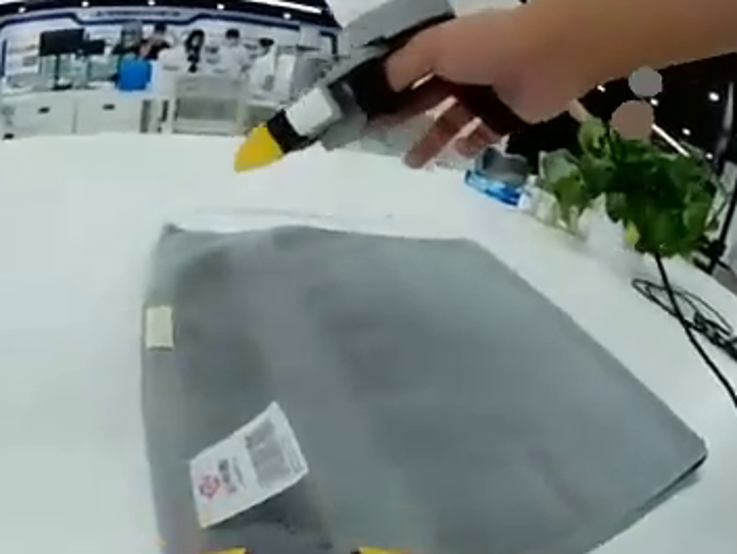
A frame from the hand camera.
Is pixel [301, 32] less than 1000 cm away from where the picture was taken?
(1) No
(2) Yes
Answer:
(2) Yes
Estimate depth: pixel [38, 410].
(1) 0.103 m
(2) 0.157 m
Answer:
(2) 0.157 m
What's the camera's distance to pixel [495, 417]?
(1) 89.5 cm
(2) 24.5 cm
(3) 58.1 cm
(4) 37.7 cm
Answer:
(2) 24.5 cm
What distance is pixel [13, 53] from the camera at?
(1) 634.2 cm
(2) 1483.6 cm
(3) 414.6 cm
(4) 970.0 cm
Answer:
(3) 414.6 cm
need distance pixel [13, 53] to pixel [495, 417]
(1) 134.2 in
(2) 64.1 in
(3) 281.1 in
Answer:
(3) 281.1 in
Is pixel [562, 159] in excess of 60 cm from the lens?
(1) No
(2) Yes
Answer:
(2) Yes
